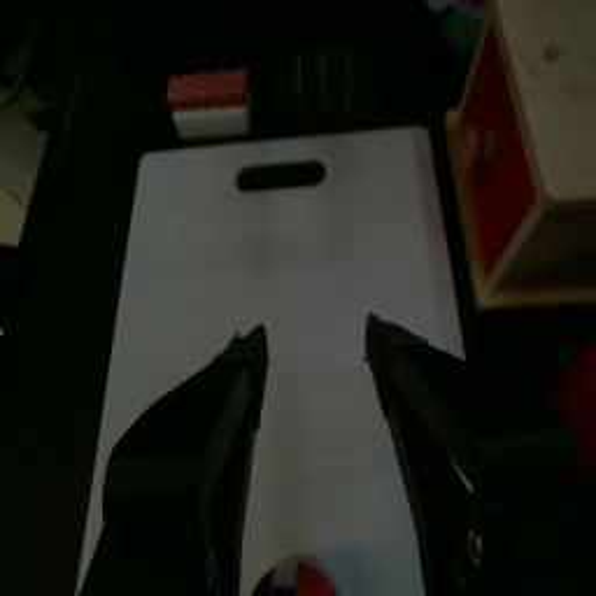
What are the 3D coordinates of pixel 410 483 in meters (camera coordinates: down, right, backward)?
(0.041, 0.034, -0.108)

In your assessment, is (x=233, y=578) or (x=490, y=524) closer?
(x=490, y=524)

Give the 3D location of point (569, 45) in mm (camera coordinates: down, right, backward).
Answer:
(-118, 171, -226)

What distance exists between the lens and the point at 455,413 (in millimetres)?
79

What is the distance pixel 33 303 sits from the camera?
0.326m

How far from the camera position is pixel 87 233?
34.7 cm

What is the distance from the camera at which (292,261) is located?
0.315 meters

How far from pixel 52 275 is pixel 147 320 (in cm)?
10.7

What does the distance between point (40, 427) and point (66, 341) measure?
2.16 inches

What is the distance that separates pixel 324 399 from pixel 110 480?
0.211 meters

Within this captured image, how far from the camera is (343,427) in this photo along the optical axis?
10.35 inches

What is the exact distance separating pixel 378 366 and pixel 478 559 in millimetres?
63

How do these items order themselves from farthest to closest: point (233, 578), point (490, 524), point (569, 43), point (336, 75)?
1. point (336, 75)
2. point (569, 43)
3. point (233, 578)
4. point (490, 524)

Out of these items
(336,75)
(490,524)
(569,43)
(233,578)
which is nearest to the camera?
(490,524)

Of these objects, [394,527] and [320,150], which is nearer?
[394,527]

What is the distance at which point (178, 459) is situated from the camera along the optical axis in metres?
0.072

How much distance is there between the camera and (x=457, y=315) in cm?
28.3

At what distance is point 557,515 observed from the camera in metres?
0.068

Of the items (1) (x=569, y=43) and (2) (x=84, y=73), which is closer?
(1) (x=569, y=43)

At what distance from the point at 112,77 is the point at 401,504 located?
1.458 ft

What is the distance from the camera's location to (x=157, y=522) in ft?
0.231

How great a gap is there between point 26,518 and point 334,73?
37.3 centimetres

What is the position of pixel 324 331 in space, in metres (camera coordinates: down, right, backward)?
(0.020, 0.023, -0.289)
